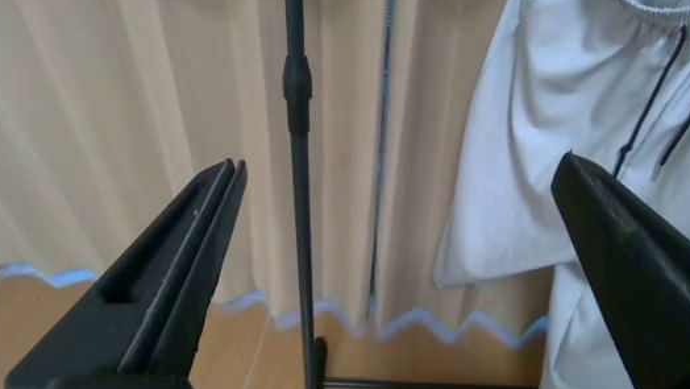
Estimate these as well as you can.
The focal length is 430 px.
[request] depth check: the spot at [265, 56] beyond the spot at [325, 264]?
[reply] No
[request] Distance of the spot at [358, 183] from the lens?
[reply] 89.1 centimeters from the camera.
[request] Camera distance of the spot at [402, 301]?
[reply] About 112.1 centimeters.
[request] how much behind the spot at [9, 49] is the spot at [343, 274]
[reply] Approximately 28.0 centimeters.
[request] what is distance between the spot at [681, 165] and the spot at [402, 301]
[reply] Approximately 79.2 centimeters.
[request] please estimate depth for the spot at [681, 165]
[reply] About 41.7 centimeters from the camera.
